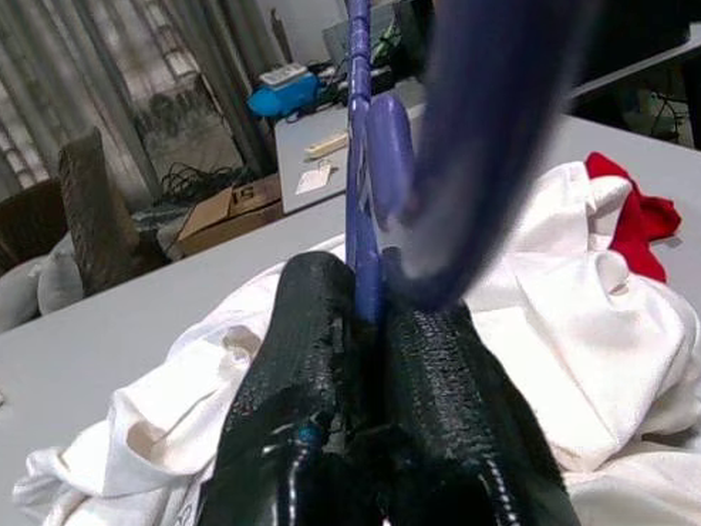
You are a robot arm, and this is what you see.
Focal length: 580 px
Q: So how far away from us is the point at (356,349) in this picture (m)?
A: ~0.072 meters.
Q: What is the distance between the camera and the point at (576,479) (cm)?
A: ~17.7 centimeters.
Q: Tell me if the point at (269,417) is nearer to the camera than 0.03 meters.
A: No.
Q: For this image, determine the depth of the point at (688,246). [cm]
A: ~38.1 centimeters.
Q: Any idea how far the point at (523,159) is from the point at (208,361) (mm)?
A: ~272 millimeters.
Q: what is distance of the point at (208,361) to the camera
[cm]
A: ~31.2 centimeters.
